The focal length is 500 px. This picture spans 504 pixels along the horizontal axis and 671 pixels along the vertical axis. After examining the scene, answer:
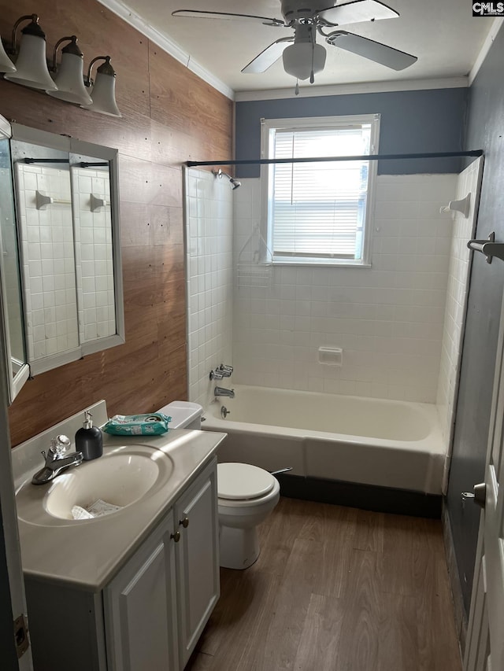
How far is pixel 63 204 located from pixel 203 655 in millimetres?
1825

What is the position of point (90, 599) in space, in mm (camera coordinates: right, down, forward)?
(-401, 654, 1232)

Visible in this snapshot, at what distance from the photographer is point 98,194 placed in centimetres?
200

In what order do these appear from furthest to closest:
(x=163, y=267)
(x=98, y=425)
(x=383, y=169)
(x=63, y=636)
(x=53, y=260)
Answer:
(x=383, y=169), (x=163, y=267), (x=98, y=425), (x=53, y=260), (x=63, y=636)

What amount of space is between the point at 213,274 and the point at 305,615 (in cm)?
215

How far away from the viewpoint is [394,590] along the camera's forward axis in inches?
92.1

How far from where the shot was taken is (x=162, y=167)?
2635 millimetres

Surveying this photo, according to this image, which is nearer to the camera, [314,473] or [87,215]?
[87,215]

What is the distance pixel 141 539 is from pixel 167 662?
1.84 ft

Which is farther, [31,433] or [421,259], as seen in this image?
[421,259]

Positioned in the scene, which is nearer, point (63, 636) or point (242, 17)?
point (63, 636)

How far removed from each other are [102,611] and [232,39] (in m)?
2.59

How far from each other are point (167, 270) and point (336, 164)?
1575 mm

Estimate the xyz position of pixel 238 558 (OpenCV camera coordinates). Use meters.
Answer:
(-0.07, 1.11, 2.47)

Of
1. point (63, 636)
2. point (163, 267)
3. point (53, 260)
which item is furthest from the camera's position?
point (163, 267)

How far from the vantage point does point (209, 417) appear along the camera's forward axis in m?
3.32

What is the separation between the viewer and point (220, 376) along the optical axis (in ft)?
11.7

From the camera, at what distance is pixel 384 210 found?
349 cm

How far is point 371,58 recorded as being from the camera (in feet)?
7.01

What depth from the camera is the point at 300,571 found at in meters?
2.47

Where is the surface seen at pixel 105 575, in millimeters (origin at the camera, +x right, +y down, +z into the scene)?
(-359, 591, 1224)

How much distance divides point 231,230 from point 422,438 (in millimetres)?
2025

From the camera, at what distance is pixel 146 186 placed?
2.48 metres
